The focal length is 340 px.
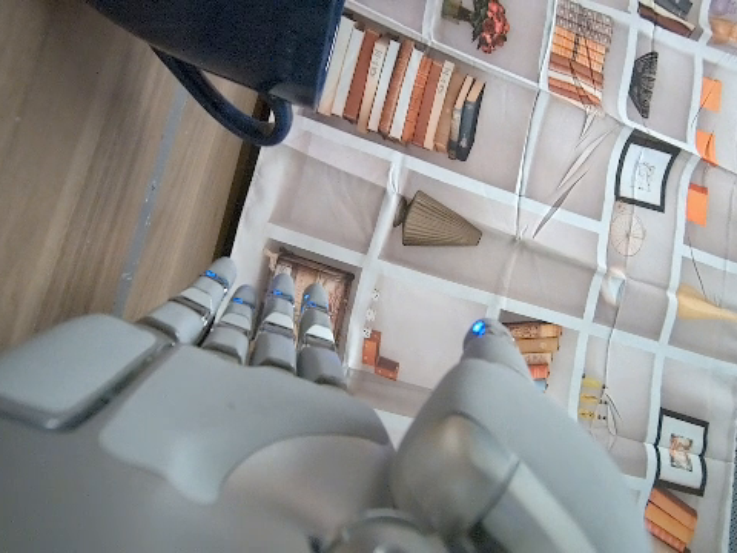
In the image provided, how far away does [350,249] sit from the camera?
0.485 meters

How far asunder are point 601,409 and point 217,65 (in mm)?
650

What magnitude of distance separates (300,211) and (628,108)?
0.571 m

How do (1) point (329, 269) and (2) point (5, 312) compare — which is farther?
(1) point (329, 269)

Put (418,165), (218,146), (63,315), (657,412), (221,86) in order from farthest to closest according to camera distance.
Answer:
(657,412) → (418,165) → (218,146) → (221,86) → (63,315)

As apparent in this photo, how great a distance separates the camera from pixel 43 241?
14.3 centimetres

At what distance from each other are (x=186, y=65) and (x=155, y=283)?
0.176m

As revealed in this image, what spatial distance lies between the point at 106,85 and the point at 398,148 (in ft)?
1.291

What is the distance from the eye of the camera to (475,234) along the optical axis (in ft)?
1.728

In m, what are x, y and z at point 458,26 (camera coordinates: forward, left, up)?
(0.548, -0.135, 0.355)

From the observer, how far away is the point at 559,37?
1.944 feet

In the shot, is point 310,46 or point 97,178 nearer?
point 310,46

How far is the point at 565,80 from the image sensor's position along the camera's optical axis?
584 millimetres

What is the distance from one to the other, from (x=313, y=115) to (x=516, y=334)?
1.383ft

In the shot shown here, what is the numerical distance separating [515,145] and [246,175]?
408 mm

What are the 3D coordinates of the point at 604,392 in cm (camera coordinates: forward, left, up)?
(56.0, -36.3, -16.7)

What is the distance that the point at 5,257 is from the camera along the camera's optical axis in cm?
12.5

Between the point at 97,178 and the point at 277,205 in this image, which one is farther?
the point at 277,205

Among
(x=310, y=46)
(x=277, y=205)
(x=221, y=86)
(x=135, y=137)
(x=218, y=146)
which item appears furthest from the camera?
(x=277, y=205)

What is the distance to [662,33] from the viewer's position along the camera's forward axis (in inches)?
25.54

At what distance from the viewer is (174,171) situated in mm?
261

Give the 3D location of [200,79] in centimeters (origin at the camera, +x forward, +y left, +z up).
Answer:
(17.4, 8.9, 9.6)

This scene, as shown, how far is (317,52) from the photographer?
12.8 centimetres
